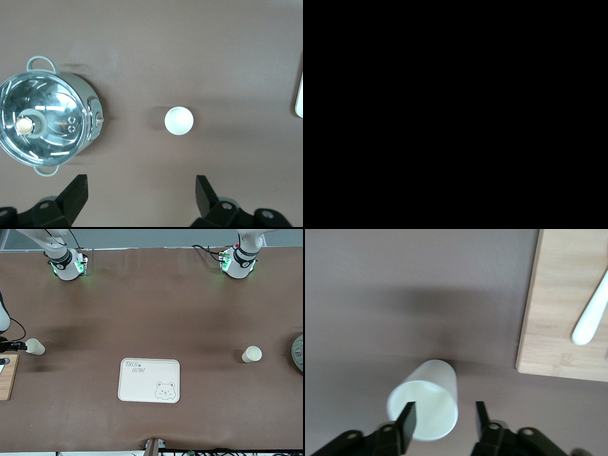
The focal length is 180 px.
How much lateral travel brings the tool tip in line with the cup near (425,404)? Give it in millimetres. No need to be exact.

About 30 millimeters to the left.

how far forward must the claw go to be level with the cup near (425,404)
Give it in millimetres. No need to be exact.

It's 75 millimeters.

